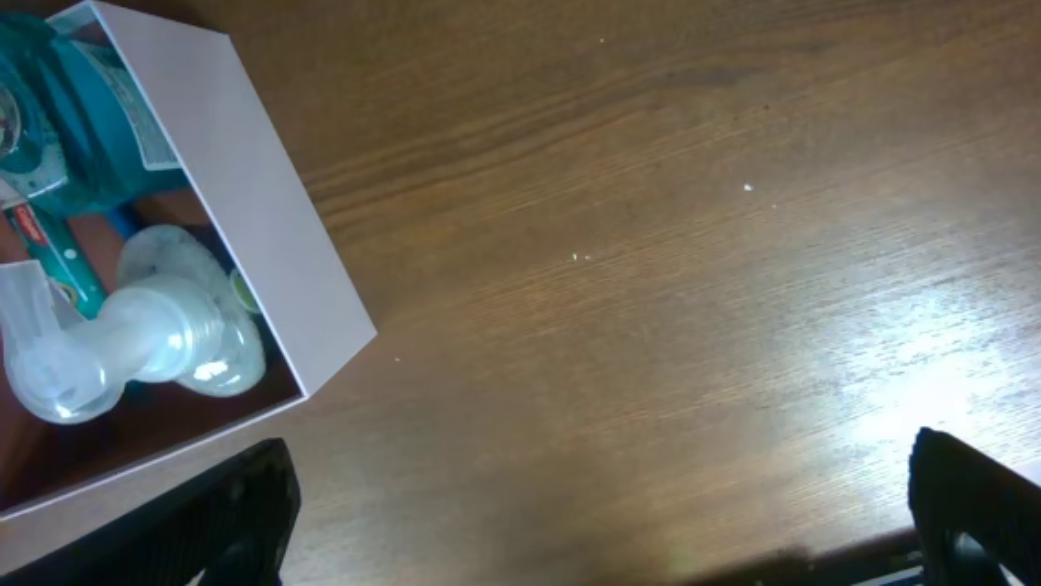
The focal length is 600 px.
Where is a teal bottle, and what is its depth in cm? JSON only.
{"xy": [86, 156], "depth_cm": 22.7}
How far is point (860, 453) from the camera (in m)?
0.375
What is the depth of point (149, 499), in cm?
39.0
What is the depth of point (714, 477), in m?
0.380
